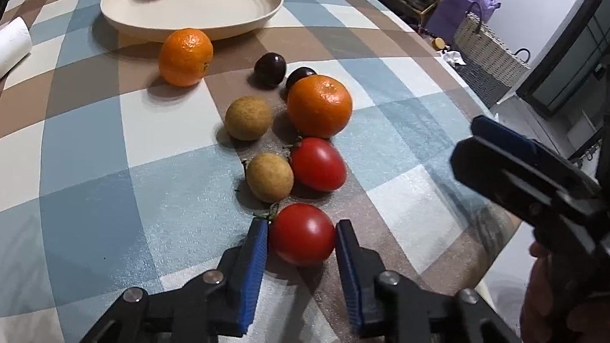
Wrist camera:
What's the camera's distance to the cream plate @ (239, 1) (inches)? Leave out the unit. 10.6
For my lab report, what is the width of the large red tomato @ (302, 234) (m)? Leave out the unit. 0.030
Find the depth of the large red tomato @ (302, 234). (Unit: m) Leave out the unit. 0.111
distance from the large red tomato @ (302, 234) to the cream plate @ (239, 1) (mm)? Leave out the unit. 274
